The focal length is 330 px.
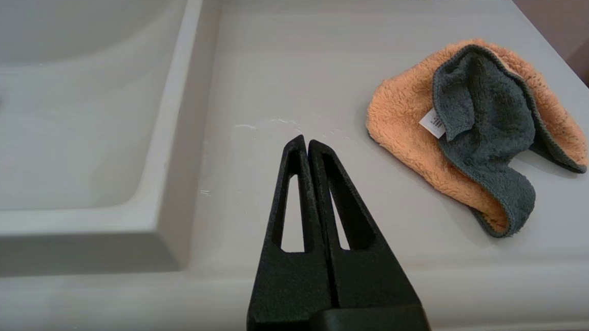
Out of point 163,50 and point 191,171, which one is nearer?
point 191,171

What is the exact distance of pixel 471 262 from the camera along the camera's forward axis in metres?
0.220

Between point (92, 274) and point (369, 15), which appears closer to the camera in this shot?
point (92, 274)

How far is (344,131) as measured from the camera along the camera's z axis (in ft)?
0.910

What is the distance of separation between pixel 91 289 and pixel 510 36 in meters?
0.436

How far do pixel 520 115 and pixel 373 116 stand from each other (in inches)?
4.21

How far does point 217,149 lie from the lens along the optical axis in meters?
0.266

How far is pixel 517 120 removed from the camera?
0.247 m

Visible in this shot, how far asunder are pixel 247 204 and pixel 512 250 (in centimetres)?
18.6

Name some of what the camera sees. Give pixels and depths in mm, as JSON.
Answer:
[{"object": "bench", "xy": [285, 68], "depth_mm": 315}]

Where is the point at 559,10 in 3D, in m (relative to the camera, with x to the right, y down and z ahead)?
(0.388, -0.228, 0.483)

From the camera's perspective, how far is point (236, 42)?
0.336m

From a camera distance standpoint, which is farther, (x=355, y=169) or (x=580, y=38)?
(x=580, y=38)

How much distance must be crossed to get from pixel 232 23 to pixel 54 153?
0.223 metres

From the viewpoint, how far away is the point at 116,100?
1.093 ft

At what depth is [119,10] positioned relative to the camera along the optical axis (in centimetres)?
35.3

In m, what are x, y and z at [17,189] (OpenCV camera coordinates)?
(-0.250, 0.021, 0.285)

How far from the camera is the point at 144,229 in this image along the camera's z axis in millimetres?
179
